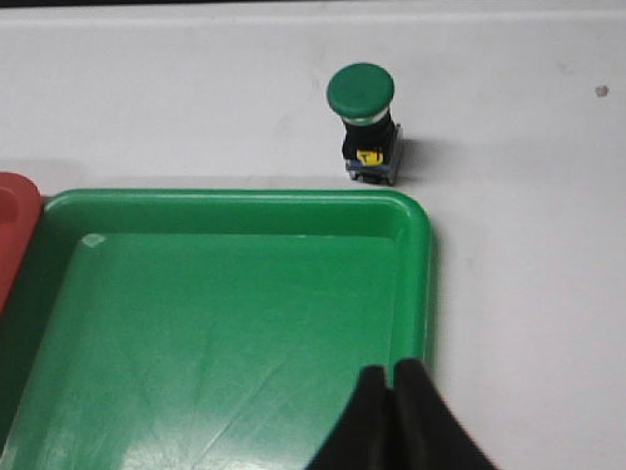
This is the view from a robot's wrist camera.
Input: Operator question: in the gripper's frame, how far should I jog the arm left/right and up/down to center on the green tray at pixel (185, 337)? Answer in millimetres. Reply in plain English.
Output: The alignment correction needed for the green tray at pixel (185, 337) in the gripper's own frame is 123 millimeters left and 110 millimeters down.
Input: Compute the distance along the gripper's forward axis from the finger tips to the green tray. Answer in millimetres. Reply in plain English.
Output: The forward offset of the green tray from the gripper's fingertips along the approach axis is 224 millimeters.
